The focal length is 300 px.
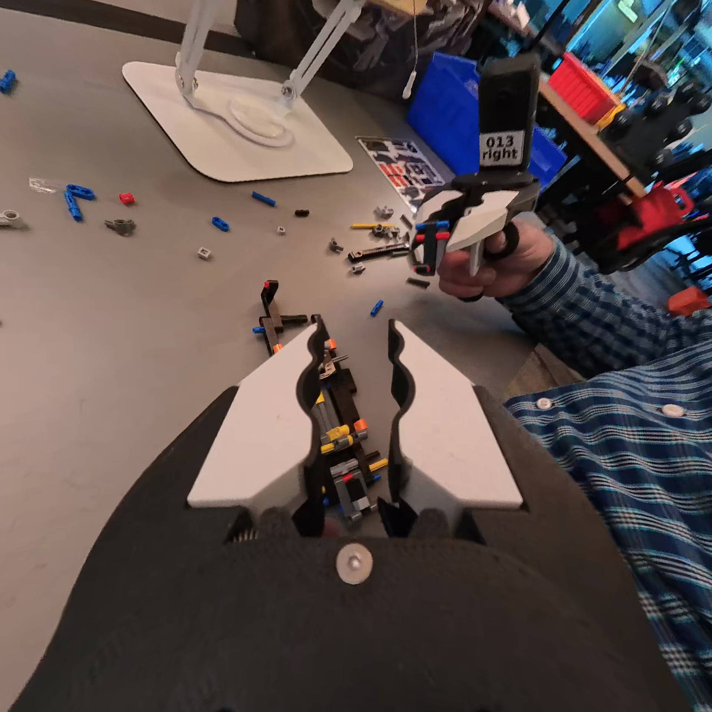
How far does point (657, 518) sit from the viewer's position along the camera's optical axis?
0.161m

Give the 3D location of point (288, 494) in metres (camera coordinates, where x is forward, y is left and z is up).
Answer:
(0.069, 0.016, -0.032)

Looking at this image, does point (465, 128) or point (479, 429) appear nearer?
point (479, 429)

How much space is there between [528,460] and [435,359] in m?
0.043

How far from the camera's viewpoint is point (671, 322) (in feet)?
1.161

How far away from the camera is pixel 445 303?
38.0 centimetres

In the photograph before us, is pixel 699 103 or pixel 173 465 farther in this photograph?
pixel 699 103

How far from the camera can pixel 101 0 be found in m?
0.334

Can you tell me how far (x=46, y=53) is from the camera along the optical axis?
269 mm

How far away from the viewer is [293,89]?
1.253ft

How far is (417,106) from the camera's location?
21.86 inches

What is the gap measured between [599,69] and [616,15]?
0.591 metres

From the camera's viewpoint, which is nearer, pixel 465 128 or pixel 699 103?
pixel 465 128

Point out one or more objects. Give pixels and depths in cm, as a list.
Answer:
- sticker sheet [404,169]: 49.1 cm
- blue bin [443,115]: 53.8 cm

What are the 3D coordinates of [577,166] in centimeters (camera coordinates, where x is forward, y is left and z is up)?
(180.4, -134.0, 114.3)

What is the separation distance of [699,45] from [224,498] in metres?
7.072

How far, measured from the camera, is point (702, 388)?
23.3 cm

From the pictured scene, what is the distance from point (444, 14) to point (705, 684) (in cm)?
78.9
